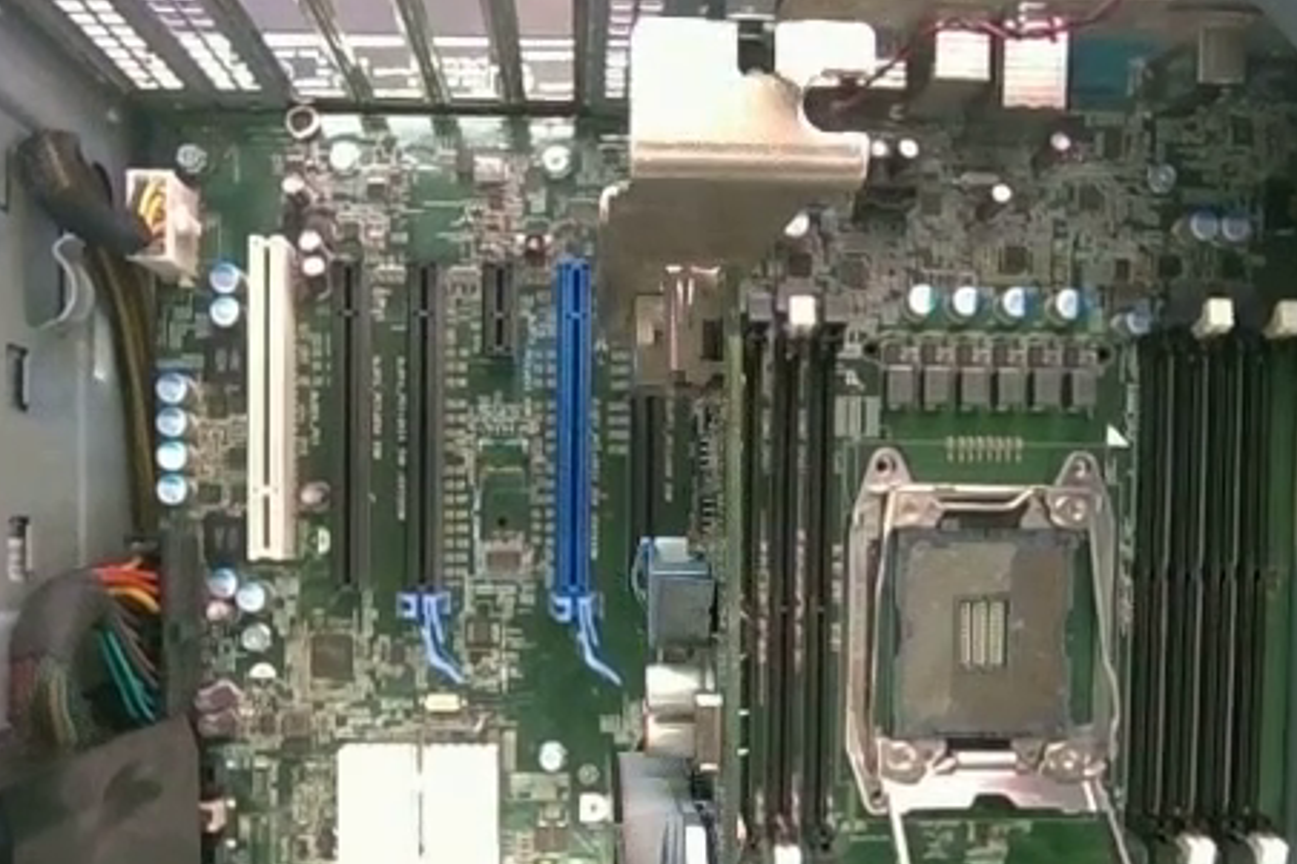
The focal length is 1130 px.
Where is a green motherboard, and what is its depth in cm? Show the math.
Position in the image: (474, 830)
Endpoints: (201, 533), (1286, 566)
Apparent size = sqrt((1286 - 201)**2 + (566 - 533)**2) = 1086 px
True size ~ 30.5 cm
Depth = focal length * true size / apparent size = 1130 * 30.5 / 1086 = 31.7 cm
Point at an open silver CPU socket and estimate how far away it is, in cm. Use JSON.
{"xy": [974, 627], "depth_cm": 31.9}
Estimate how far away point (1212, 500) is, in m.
0.32
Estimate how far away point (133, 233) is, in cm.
26.2
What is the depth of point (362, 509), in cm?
31.0
